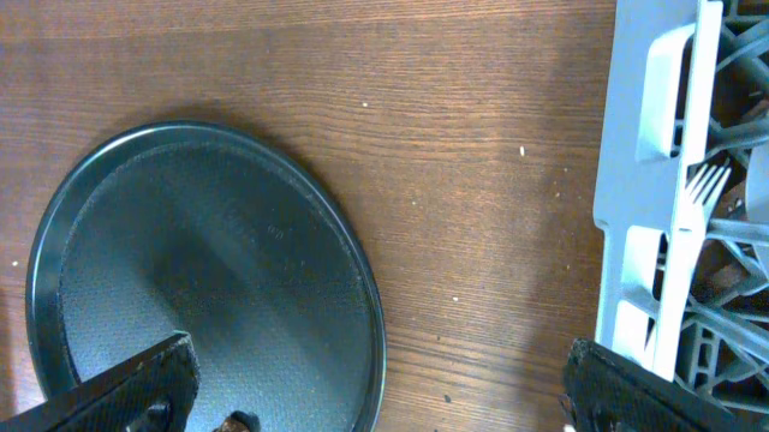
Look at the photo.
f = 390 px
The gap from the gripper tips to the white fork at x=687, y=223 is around 149 mm.
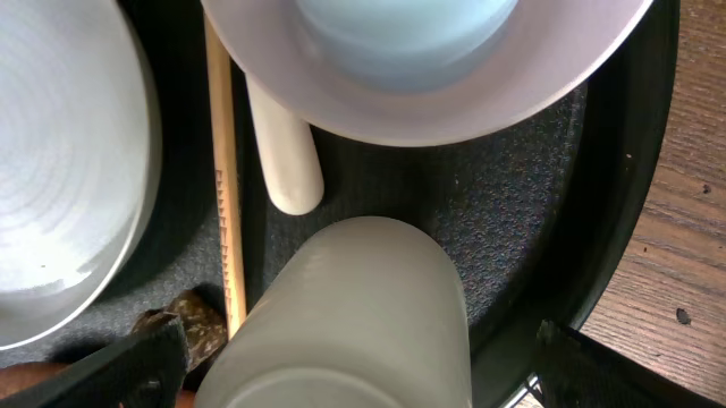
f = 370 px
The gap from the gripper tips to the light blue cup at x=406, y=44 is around 103 mm.
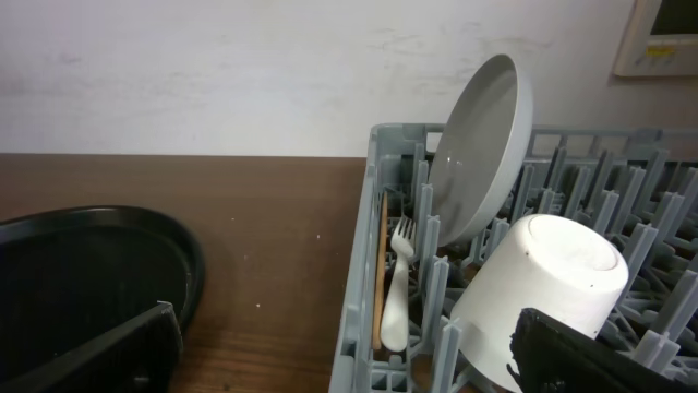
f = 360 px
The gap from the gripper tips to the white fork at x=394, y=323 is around 191 mm.
